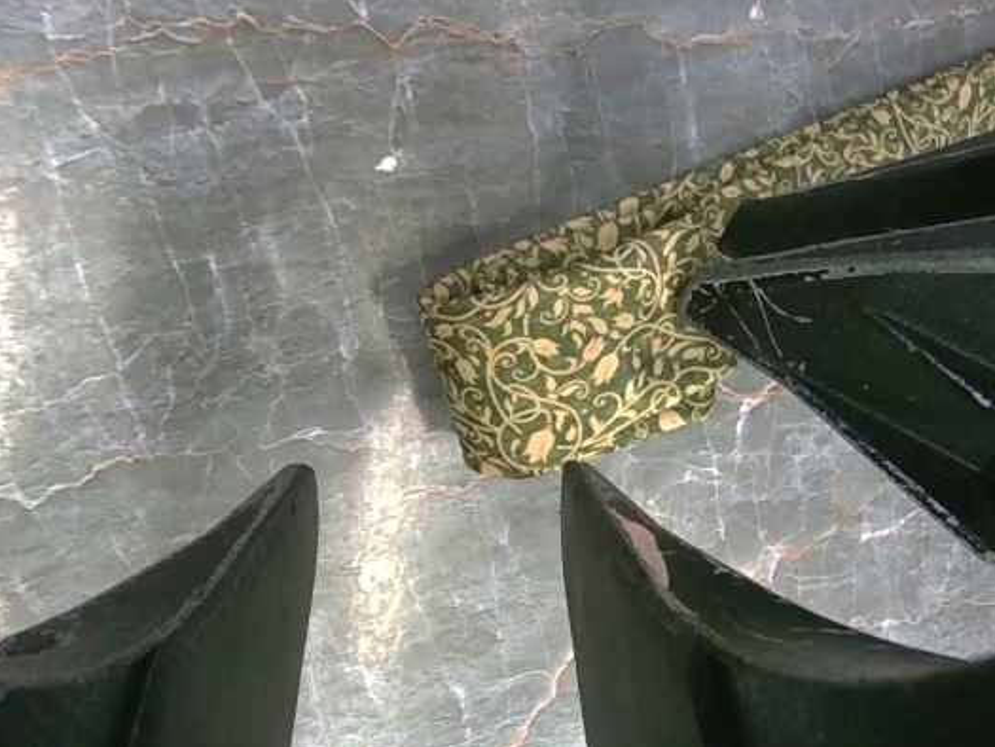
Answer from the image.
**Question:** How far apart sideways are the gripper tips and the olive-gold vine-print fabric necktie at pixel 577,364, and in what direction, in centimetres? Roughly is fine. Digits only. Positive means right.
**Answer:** 3

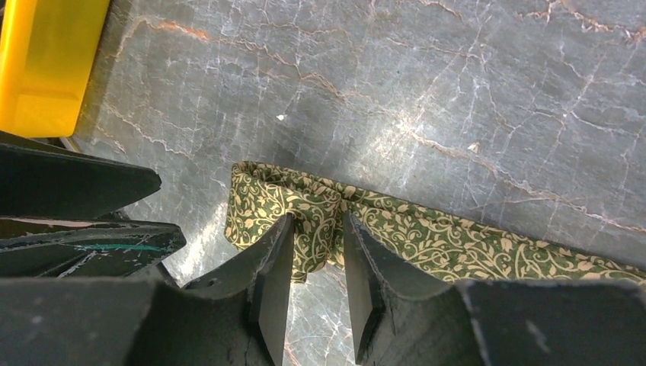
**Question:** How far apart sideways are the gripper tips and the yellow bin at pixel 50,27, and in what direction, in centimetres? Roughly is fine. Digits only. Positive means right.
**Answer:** -20

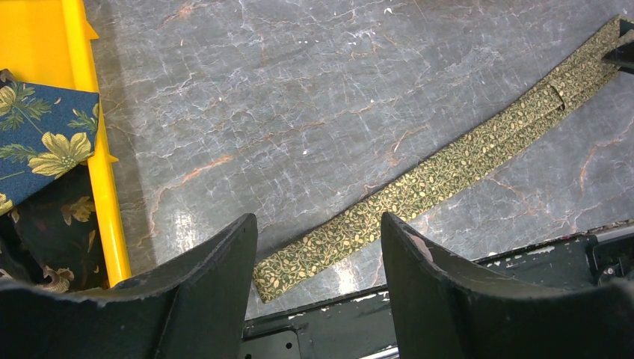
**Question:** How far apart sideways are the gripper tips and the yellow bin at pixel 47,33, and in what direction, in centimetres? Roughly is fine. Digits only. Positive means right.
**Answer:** -26

